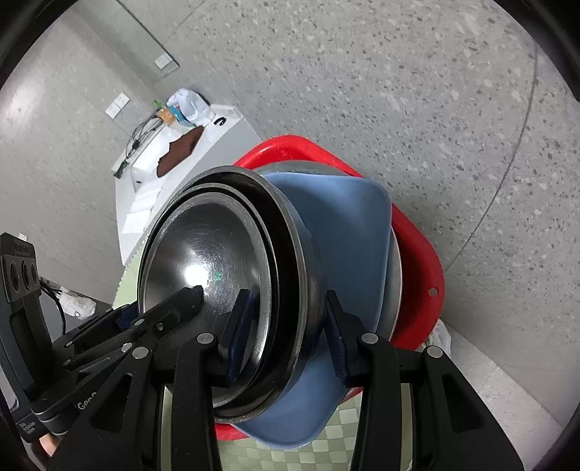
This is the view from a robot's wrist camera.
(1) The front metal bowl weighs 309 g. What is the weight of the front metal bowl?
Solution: 309 g
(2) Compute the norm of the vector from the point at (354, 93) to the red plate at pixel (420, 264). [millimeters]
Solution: Roughly 256mm in a straight line.
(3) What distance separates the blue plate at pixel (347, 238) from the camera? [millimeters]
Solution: 122mm from the camera.
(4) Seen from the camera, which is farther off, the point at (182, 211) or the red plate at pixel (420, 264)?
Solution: The point at (182, 211) is further away.
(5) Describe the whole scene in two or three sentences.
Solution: A black gripper reaches over a stack of metal bowls, a blue tray and a red dish on a checked cloth. Behind them are a speckled grey surface and a white table or box with a brown cloth and some other small items on it.
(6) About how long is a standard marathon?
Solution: About 42.2 kilometres
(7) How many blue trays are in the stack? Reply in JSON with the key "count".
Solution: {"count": 1}
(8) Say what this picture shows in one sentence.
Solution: It shows a black gripper at a pile of shiny metal bowls and coloured dishes, seen from a camera above.
